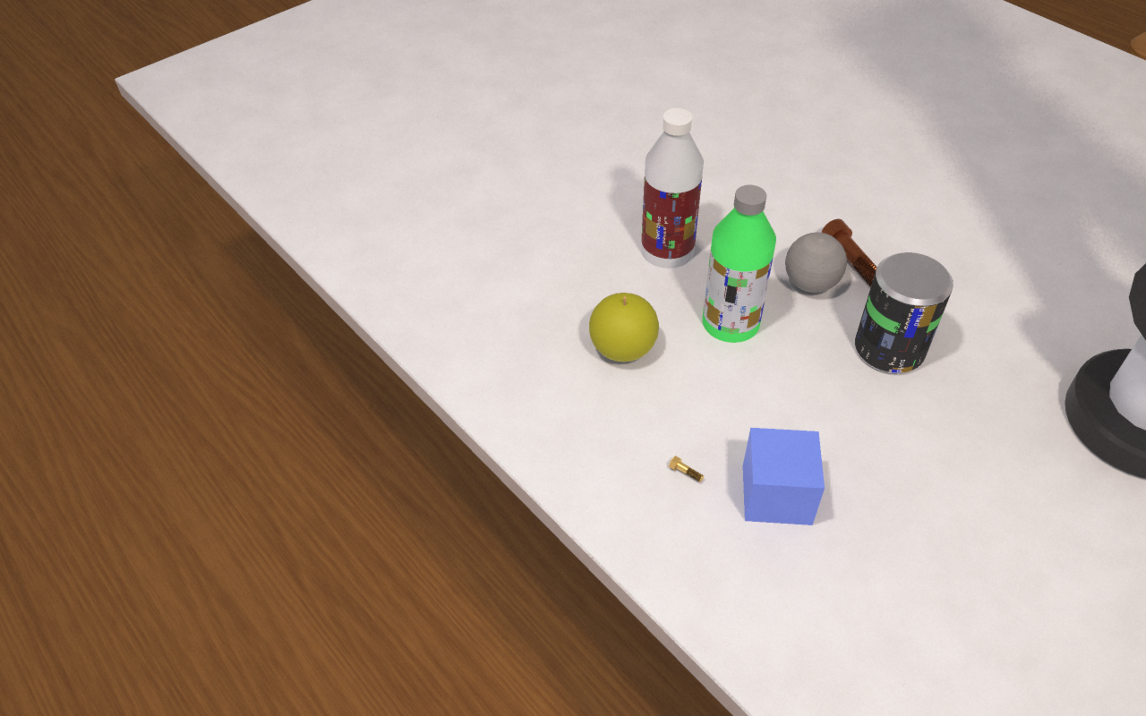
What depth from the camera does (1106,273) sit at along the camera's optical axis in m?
1.085

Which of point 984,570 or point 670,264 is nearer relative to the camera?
point 984,570

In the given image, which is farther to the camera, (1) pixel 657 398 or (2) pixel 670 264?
(2) pixel 670 264

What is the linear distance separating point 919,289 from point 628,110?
0.543 m

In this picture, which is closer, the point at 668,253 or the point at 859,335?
the point at 859,335

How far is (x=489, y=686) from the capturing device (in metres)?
1.435

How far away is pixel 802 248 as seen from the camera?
1034mm

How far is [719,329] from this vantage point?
3.339ft

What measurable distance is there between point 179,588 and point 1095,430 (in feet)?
4.422

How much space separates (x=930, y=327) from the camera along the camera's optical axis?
0.941 metres

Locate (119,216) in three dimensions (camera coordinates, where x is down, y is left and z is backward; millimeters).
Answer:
(-324, 1036, -2170)

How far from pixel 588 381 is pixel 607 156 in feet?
1.258

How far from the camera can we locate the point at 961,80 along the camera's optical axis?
134.2cm

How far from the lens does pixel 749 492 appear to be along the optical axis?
85.4 cm

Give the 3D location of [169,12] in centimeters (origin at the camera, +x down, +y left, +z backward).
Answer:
(-100.4, 117.4, -276.2)

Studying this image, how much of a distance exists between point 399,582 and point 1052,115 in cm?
119.2

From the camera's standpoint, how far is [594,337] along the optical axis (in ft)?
3.224
